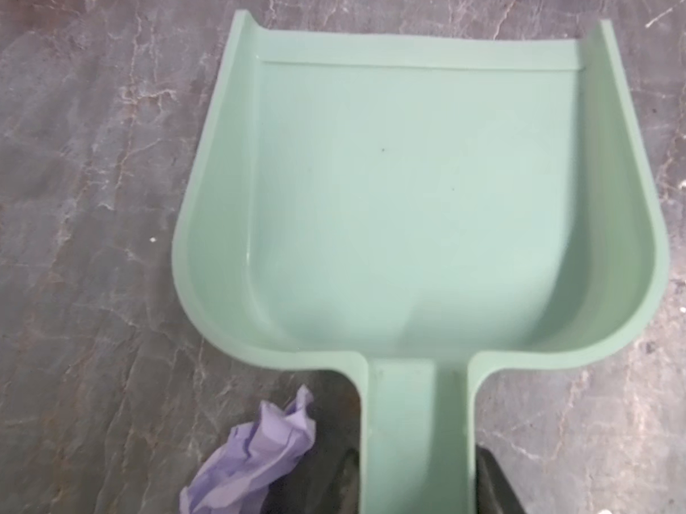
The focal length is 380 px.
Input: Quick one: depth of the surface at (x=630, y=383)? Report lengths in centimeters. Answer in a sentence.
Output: The surface at (x=630, y=383) appears at a camera distance of 10.9 cm.
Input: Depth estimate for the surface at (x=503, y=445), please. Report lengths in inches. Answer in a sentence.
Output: The surface at (x=503, y=445) sits 4.5 in from the camera.
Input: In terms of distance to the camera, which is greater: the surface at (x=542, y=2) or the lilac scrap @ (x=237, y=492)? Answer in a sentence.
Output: Between the lilac scrap @ (x=237, y=492) and the surface at (x=542, y=2), the one that lies farther from the camera is the surface at (x=542, y=2).
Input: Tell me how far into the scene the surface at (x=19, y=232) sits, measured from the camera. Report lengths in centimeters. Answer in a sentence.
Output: In camera coordinates, the surface at (x=19, y=232) has a depth of 16.8 cm.
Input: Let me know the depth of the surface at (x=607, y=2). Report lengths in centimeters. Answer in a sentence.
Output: The distance between the lens and the surface at (x=607, y=2) is 14.1 cm.
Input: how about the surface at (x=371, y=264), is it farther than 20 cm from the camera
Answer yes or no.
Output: No.
